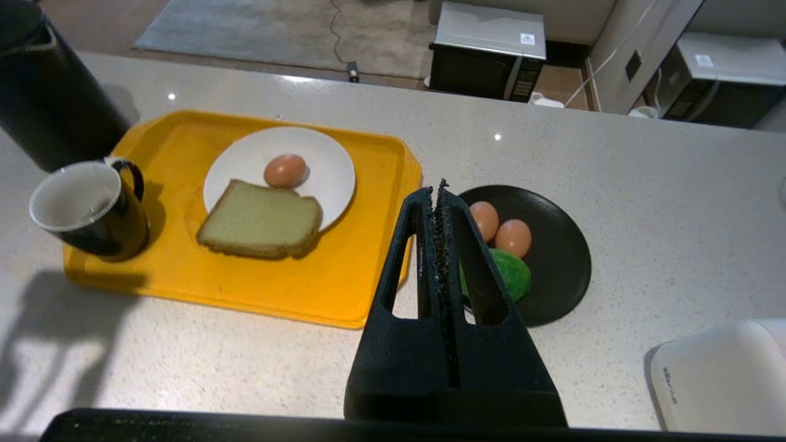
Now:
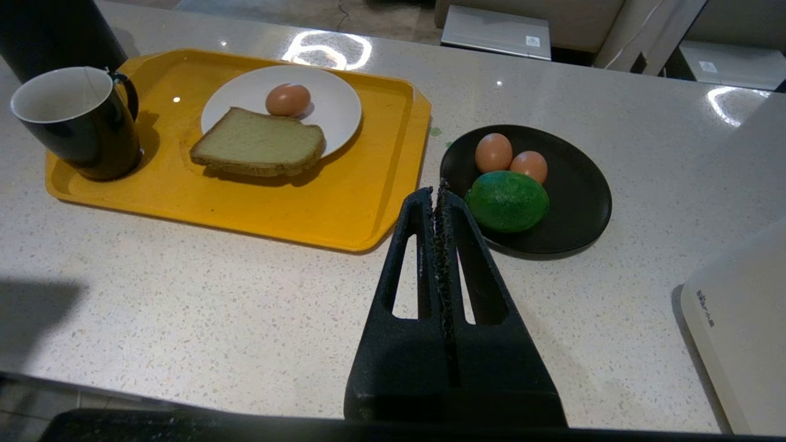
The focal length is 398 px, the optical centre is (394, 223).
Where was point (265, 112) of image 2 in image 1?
[264, 183]
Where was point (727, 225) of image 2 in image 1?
[700, 282]
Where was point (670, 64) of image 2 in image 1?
[667, 61]
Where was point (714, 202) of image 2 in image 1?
[689, 258]
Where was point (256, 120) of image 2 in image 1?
[256, 194]
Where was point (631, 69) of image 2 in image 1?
[625, 70]
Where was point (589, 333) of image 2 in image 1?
[567, 401]
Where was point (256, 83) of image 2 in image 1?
[253, 148]
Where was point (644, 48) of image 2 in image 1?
[639, 46]
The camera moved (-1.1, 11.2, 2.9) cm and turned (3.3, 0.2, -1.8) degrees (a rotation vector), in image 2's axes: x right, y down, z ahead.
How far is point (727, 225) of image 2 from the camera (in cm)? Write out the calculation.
Match in image 1: (700, 282)
Lens distortion: small
With the camera's turn undone = (700, 282) rotated by (-3.3, -0.2, 1.8) degrees = (699, 315)
Parallax in y = 315 - 225 = 90 px
Pixels from centre = 315 - 223 = 92 px
Depth = (focal length * move down - pixels from centre * move ahead) / parallax = (398 * 11.2 - 92 * 2.9) / 90 = (4457.6 - 266.8) / 90 = 4190.8 / 90 = 46.6 cm
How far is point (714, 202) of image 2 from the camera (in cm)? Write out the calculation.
Match in image 1: (689, 258)
Lens distortion: small
With the camera's turn undone = (689, 258) rotated by (-3.3, -0.2, 1.8) degrees = (687, 290)
Parallax in y = 290 - 202 = 88 px
Pixels from centre = 290 - 223 = 67 px
Depth = (focal length * move down - pixels from centre * move ahead) / parallax = (398 * 11.2 - 67 * 2.9) / 88 = (4457.6 - 194.3) / 88 = 4263.3 / 88 = 48.4 cm
